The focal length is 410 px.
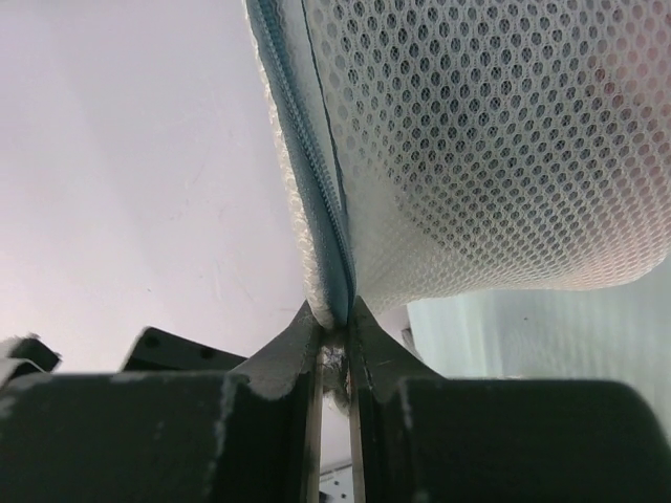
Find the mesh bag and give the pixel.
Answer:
(492, 147)

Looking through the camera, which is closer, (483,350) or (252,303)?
(483,350)

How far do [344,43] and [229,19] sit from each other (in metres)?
0.609

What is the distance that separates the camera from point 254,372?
0.079 metres

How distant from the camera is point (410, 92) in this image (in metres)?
0.125

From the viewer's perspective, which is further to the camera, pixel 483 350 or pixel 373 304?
pixel 483 350

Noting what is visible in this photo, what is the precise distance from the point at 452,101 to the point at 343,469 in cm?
92.0

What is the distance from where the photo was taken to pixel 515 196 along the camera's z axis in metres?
0.146

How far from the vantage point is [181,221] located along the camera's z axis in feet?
2.294

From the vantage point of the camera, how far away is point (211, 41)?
629mm

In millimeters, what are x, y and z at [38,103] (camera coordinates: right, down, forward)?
(-439, -215, 614)

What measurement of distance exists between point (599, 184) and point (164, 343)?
0.753 ft

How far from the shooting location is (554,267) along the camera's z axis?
6.53 inches

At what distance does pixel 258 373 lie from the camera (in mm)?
79

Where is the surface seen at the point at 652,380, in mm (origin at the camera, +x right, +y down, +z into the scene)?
(165, 69, 207)

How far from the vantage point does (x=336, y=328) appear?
0.124 metres

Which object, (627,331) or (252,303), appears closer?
(627,331)

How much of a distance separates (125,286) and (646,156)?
74.9 cm
